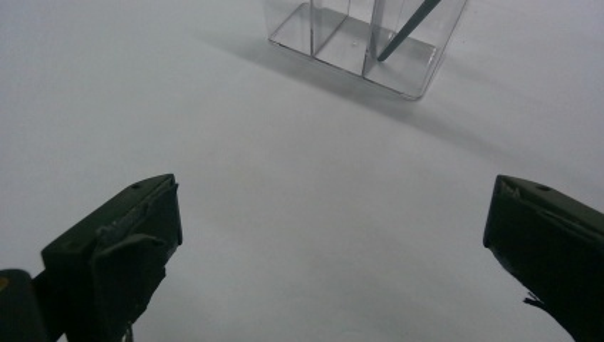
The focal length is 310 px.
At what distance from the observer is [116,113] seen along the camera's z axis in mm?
218

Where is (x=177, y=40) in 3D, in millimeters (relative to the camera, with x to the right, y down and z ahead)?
(-101, -106, 251)

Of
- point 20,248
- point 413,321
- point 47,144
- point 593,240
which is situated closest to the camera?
point 593,240

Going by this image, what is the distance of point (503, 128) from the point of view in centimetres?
19.9

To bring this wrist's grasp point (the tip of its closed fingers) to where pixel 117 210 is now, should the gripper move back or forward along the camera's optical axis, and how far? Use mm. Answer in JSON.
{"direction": "back", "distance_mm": 43}

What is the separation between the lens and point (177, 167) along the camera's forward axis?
0.195 meters

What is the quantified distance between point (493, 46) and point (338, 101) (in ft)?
0.431

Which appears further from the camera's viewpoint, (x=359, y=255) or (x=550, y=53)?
(x=550, y=53)

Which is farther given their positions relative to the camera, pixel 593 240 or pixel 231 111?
pixel 231 111

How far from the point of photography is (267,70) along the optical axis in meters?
0.231

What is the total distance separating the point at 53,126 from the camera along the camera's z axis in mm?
215

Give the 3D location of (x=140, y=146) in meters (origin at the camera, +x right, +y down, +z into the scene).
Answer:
(-0.106, -0.016, 0.204)

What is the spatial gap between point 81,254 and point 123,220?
1.1cm

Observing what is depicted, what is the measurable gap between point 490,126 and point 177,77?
0.222 metres

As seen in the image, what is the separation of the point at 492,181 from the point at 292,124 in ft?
0.415

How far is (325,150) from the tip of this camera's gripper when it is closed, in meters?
0.086

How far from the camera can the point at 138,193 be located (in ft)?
0.253

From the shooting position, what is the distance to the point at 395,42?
18.1 cm

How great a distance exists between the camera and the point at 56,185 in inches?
7.56

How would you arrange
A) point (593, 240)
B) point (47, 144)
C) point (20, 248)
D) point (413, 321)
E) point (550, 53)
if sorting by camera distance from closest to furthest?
point (593, 240) < point (413, 321) < point (20, 248) < point (47, 144) < point (550, 53)

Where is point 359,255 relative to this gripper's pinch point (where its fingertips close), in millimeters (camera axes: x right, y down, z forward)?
(22, 39, 52)

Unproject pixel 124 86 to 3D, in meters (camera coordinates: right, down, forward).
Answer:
(-0.132, -0.063, 0.230)

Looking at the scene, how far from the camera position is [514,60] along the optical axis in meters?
0.227

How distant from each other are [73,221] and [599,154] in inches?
12.49

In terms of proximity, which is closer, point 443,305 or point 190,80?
point 443,305

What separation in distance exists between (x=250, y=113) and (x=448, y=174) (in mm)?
133

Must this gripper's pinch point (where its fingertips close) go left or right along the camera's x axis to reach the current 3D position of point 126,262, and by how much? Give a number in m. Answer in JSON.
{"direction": "left", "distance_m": 0.045}
